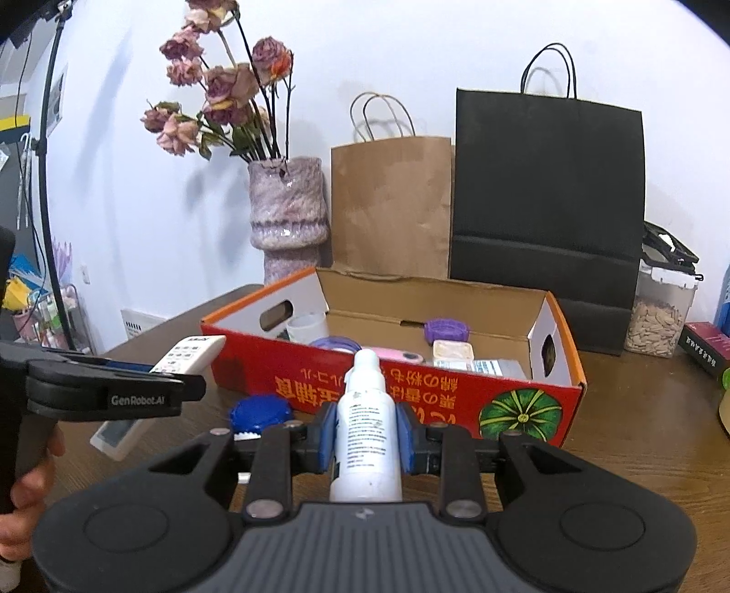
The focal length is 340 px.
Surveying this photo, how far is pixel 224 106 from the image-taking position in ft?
1.200

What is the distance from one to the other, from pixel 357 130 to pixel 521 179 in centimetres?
30.5

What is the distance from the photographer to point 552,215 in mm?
354

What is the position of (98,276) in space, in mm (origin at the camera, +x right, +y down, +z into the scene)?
(-1145, -233, 1106)

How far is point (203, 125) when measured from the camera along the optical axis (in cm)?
48.8

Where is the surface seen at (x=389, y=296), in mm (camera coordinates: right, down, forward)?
(32, -47, 466)

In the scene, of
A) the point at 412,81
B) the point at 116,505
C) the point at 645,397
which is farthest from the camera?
the point at 412,81

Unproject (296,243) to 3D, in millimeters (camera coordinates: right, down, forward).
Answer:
(-109, -136, 515)

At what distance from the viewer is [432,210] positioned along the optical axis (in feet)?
1.497

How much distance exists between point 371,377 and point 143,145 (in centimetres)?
105.2

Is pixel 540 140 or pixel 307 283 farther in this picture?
pixel 307 283

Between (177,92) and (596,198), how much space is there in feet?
3.127

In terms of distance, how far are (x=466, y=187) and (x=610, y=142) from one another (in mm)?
205

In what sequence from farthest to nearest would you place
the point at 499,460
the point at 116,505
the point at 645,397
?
the point at 645,397 → the point at 499,460 → the point at 116,505

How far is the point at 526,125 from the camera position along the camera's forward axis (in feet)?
1.082

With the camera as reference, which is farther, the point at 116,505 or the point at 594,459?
the point at 594,459

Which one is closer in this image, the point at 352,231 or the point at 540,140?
the point at 540,140

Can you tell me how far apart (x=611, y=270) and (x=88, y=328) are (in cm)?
206.8

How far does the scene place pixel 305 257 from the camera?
549 millimetres

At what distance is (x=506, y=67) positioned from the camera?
375 millimetres

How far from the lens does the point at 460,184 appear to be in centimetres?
39.0

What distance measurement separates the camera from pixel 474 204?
39.2 centimetres

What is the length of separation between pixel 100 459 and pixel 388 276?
0.404 metres
